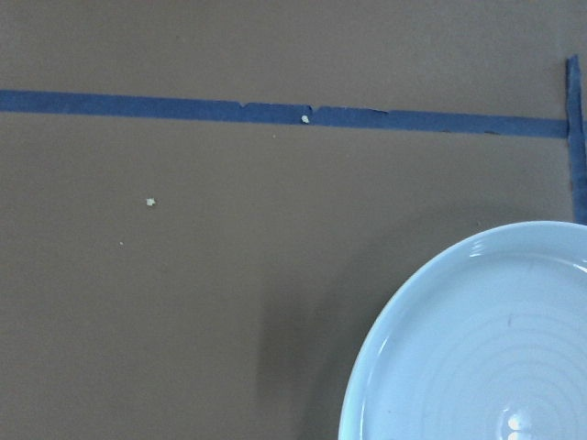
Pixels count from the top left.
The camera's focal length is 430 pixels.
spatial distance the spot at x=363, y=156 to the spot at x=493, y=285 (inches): 3.3
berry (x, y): not in the image
